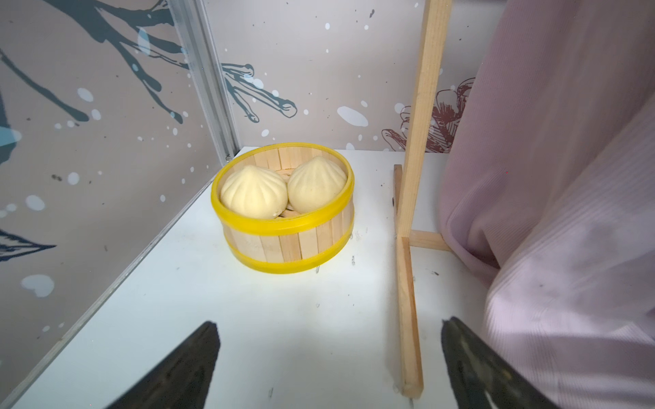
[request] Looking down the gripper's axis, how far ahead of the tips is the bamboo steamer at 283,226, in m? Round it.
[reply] 0.11m.
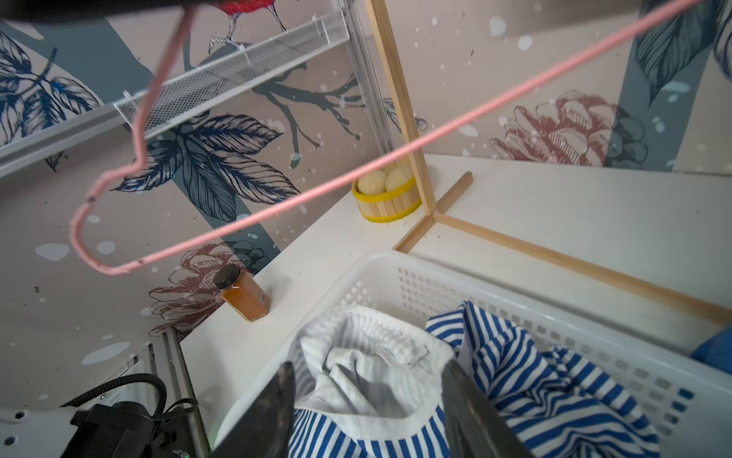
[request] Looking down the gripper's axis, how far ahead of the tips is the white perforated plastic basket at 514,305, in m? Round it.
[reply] 0.12m.
